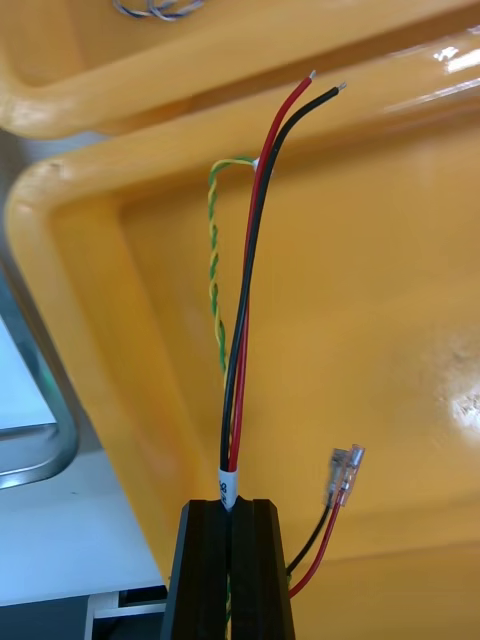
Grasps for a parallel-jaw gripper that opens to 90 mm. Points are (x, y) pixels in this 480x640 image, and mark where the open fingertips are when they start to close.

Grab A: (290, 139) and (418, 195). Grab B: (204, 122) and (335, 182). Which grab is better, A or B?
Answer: B

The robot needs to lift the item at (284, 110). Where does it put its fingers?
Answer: [[235, 106], [315, 168]]

